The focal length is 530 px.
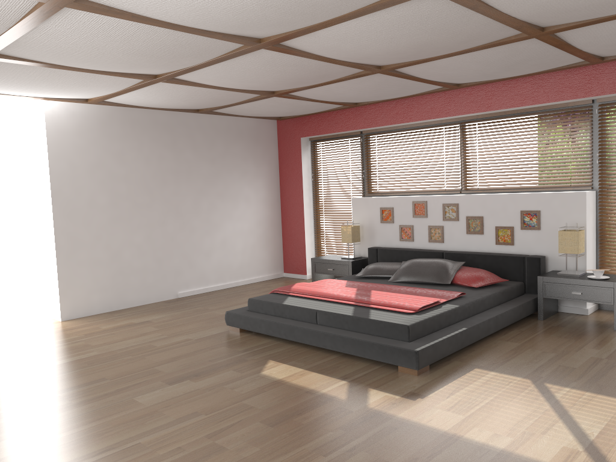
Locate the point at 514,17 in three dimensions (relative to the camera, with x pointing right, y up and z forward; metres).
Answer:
(1.31, 1.36, 3.39)

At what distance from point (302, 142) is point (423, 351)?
473 cm

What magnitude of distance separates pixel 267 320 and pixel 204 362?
74 cm

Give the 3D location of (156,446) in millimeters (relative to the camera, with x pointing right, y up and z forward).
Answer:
(-810, -1152, 2858)

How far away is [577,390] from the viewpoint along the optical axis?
3.36 meters

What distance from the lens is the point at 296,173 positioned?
796 centimetres

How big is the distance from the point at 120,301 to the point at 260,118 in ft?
10.1

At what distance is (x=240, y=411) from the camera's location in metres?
3.26

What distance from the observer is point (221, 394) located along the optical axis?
3.54m

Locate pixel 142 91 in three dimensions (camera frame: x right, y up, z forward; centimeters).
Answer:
(-162, 136, 520)

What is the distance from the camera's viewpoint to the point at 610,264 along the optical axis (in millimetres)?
5281

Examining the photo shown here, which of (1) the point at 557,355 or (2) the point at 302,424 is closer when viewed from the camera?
(2) the point at 302,424

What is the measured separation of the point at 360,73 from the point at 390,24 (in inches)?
59.7

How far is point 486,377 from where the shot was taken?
3.65m

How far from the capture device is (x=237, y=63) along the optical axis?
167 inches

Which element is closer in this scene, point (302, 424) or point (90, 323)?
point (302, 424)

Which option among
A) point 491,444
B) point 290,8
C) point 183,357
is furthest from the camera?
point 183,357

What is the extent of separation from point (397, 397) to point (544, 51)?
2.97m

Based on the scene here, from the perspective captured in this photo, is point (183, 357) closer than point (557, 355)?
No

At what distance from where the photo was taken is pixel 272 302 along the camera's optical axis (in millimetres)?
4945

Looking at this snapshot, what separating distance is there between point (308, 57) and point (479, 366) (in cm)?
266

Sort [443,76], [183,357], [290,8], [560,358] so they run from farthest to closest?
1. [443,76]
2. [183,357]
3. [560,358]
4. [290,8]

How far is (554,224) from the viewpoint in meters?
5.34
